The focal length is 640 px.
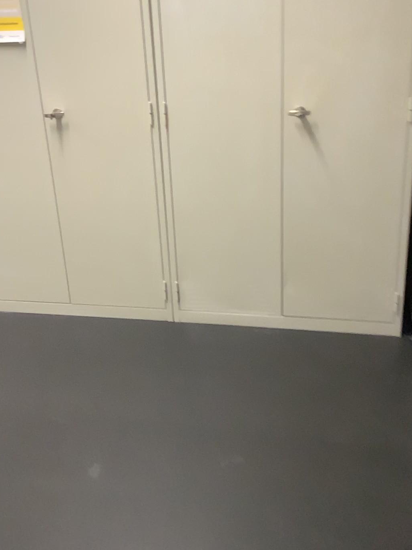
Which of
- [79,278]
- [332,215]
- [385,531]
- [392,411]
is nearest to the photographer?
[385,531]

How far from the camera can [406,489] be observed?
1.92m

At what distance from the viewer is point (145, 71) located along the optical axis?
2.48 meters

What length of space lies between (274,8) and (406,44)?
1.65 ft

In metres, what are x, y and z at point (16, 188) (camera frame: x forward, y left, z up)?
(2.83, 0.85, 0.39)

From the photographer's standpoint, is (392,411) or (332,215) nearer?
(392,411)

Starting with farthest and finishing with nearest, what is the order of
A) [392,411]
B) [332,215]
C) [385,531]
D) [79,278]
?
[79,278] → [332,215] → [392,411] → [385,531]

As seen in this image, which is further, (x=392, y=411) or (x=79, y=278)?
(x=79, y=278)

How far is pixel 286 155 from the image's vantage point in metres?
2.52

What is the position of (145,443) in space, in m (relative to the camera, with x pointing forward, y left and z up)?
(2.16, 0.20, -0.56)

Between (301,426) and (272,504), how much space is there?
0.37 metres

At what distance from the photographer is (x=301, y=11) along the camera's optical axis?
2274 mm

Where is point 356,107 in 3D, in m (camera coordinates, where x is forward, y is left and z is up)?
(2.38, -0.57, 0.64)

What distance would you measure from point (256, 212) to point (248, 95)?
0.49 m

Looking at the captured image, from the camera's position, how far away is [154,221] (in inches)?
109

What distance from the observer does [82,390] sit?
2.45 metres

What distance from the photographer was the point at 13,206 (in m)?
2.87

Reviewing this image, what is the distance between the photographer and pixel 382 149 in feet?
7.98

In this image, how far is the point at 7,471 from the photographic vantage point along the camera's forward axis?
207cm

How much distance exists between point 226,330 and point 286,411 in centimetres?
65

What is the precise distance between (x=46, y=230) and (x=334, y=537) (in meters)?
1.80

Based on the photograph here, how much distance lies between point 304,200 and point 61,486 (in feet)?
4.59
